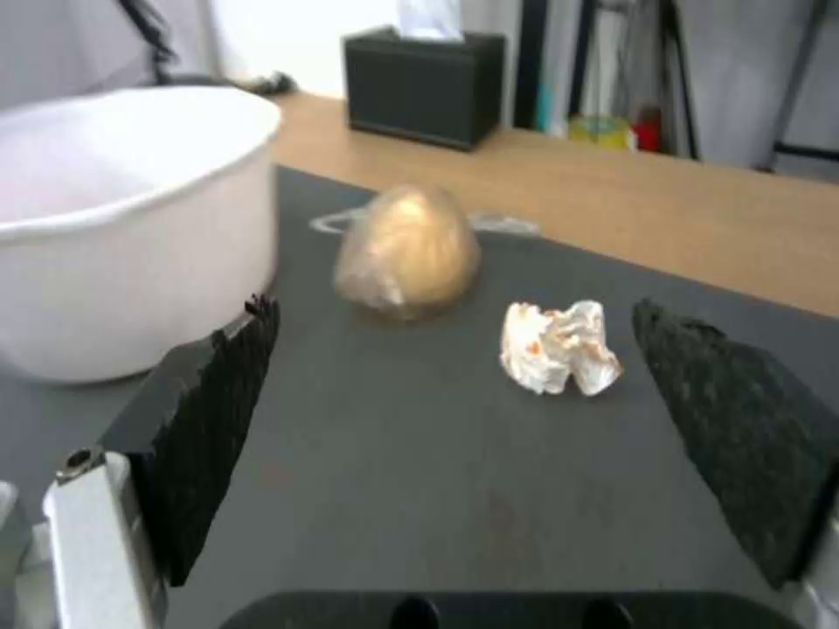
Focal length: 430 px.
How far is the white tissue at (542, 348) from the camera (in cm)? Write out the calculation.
Real size ≈ 6.3 cm
Edge pixels: (501, 350), (605, 347)
Apparent size = sqrt((605 - 501)^2 + (350 - 347)^2) = 104 px
Depth = focal length * real size / apparent size = 430 * 6.3 / 104 = 26.0 cm
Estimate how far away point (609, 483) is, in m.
0.225
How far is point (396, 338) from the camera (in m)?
0.306
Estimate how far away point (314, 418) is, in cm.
25.7
